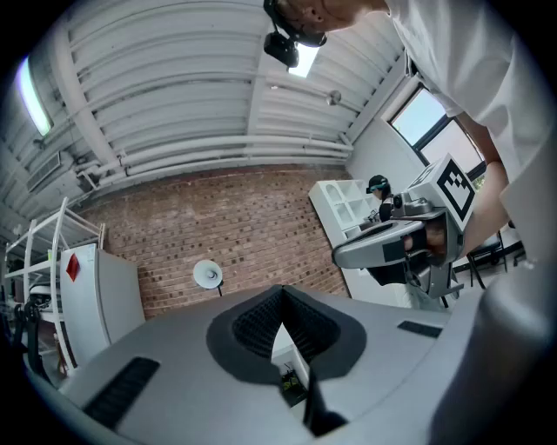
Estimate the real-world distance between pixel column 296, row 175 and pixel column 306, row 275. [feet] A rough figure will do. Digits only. 5
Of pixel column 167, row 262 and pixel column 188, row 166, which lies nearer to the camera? pixel column 167, row 262
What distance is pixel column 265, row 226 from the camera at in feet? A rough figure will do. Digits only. 5
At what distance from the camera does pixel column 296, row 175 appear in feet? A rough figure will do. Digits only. 7
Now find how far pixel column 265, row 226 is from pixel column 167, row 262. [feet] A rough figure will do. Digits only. 4
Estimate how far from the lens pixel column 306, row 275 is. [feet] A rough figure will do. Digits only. 4
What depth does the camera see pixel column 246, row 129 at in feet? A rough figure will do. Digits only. 5
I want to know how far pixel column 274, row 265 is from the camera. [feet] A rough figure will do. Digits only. 4
